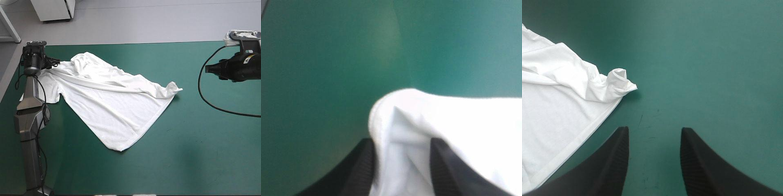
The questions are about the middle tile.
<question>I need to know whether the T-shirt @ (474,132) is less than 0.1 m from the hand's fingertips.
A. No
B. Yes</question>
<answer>B</answer>
